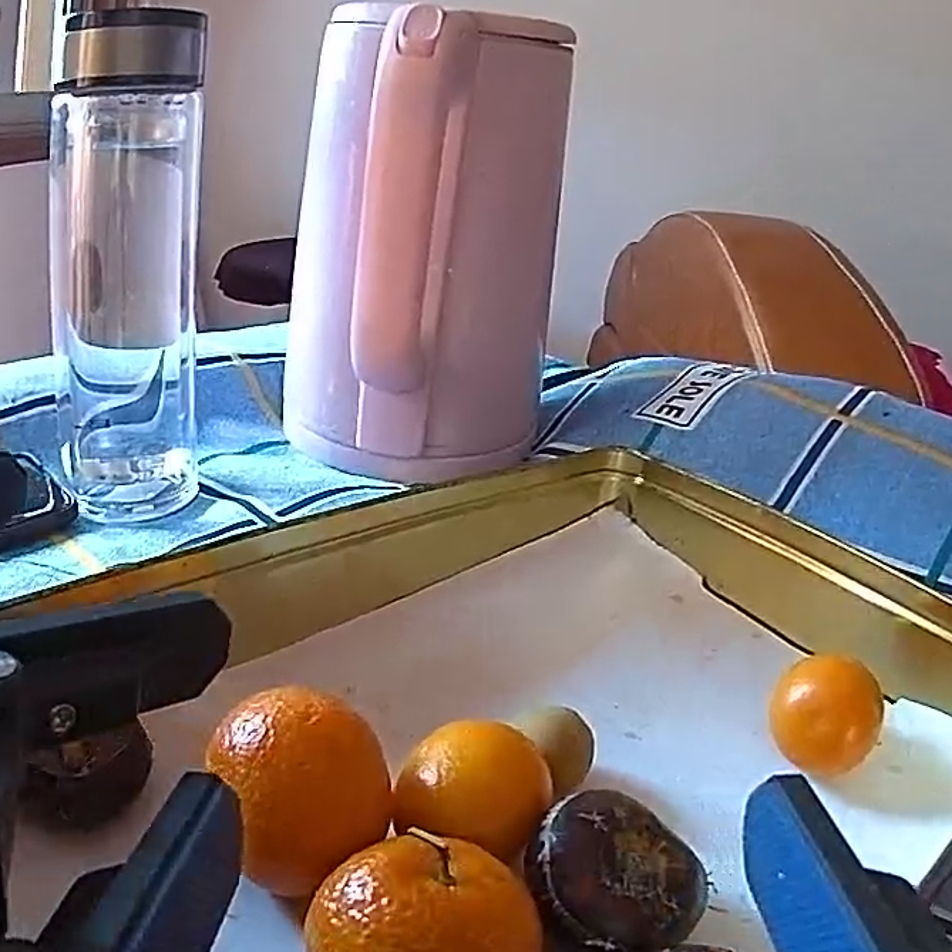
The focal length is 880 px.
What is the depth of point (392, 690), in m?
0.261
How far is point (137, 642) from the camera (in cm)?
12.4
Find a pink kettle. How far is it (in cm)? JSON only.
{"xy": [434, 165], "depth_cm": 30.7}
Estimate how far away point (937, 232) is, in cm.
220.3
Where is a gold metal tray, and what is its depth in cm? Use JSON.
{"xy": [292, 582], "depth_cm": 26.4}
